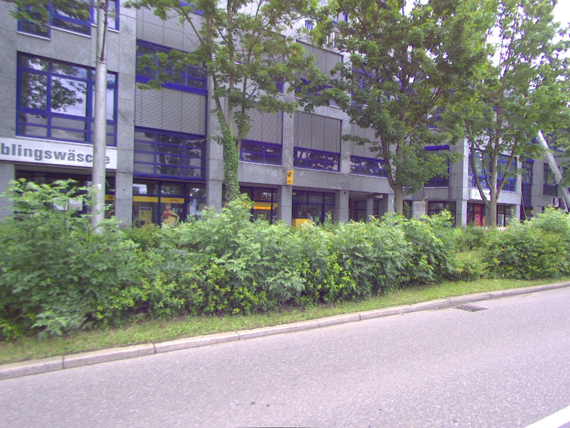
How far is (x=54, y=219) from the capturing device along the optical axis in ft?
13.5

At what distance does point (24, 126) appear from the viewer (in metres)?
12.0

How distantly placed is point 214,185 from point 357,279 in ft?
33.3

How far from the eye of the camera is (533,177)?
3133 cm

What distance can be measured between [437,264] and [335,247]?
3091 mm

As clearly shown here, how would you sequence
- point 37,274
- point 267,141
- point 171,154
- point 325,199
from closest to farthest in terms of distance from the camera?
point 37,274 < point 171,154 < point 267,141 < point 325,199

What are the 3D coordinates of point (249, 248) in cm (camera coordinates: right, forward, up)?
(-56, 559, -54)

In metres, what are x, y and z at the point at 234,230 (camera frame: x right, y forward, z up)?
(-0.90, 6.17, -0.28)

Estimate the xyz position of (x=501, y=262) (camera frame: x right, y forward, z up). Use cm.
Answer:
(584, 956, -127)

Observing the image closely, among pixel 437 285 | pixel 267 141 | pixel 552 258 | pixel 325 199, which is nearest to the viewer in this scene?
pixel 437 285

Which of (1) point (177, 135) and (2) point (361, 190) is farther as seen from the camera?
(2) point (361, 190)

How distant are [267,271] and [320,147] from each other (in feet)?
45.5

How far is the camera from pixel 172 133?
49.8ft

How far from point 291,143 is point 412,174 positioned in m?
5.92

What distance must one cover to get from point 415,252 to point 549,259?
4.69m

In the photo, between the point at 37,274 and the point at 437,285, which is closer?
the point at 37,274

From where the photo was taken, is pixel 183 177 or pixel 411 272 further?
pixel 183 177

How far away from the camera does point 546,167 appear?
3244 cm

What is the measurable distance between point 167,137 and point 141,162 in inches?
58.6

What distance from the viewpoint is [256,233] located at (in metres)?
6.25

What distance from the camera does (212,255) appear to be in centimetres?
563

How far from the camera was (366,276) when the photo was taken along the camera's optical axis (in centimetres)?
703

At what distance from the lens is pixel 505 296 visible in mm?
7614
